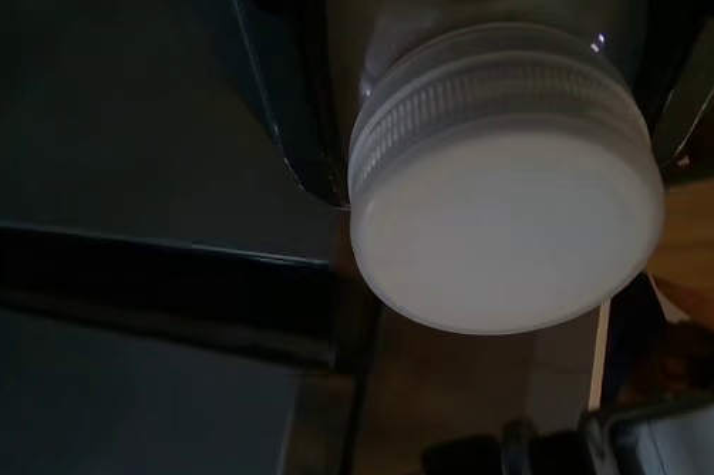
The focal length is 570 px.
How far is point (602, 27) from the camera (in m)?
0.071
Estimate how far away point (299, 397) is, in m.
0.246
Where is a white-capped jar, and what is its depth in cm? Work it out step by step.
Position in the image: (484, 36)
Edge pixels: (352, 130), (637, 110)
Apparent size = sqrt((637 - 352)^2 + (130 - 110)^2) = 286 px
True size ≈ 3.5 cm
Depth = focal length * true size / apparent size = 570 * 3.5 / 286 = 7.0 cm
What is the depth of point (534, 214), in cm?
6.5
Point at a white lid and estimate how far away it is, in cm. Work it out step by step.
Position in the image: (507, 188)
Edge pixels: (351, 186), (657, 172)
Apparent size = sqrt((657 - 351)^2 + (186 - 172)^2) = 306 px
True size ≈ 3.6 cm
Depth = focal length * true size / apparent size = 570 * 3.6 / 306 = 6.7 cm
